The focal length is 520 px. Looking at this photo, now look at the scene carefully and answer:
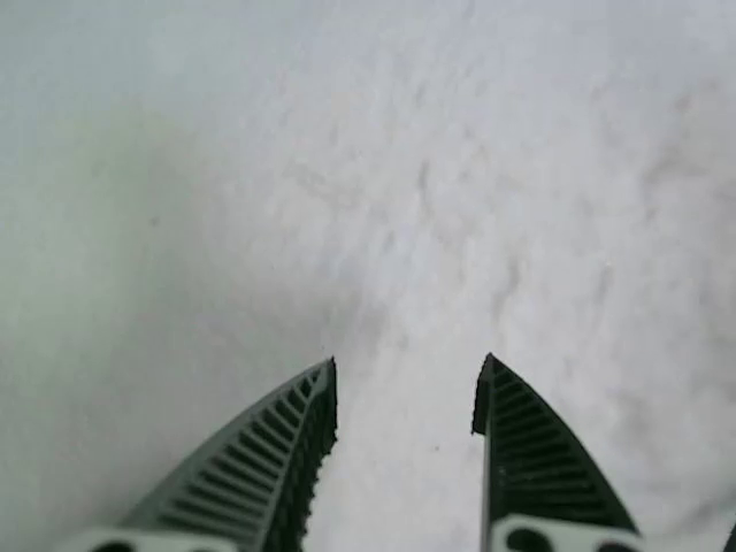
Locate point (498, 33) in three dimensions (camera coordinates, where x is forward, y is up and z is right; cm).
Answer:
(18.6, 8.3, 5.0)

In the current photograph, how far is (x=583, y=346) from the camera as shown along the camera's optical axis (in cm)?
16.5

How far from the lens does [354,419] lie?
0.166 metres

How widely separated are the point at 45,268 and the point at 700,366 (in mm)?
219

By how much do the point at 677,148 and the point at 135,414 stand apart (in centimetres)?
19.8

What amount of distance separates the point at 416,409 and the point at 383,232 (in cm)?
5.9

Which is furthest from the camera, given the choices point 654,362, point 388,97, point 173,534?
point 388,97

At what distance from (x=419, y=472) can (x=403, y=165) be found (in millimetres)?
100

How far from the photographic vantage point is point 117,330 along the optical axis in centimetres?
17.8

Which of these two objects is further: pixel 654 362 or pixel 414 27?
pixel 414 27

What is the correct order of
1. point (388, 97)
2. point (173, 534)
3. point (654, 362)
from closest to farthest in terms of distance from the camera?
point (173, 534) < point (654, 362) < point (388, 97)

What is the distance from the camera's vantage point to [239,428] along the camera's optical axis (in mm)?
99

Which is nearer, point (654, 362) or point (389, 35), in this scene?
point (654, 362)

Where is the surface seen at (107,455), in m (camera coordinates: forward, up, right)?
(0.169, -0.060, -0.081)

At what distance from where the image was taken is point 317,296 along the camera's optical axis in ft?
0.572

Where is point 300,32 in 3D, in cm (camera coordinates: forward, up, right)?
(19.4, 8.7, -2.1)

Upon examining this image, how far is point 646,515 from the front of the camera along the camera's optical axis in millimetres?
155

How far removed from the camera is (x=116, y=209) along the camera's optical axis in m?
0.187

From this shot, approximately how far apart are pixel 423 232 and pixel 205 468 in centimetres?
10.9

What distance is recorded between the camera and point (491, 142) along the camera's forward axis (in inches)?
7.06

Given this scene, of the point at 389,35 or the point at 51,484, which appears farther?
the point at 389,35

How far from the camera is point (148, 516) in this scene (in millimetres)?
79

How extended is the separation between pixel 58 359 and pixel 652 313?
194 mm
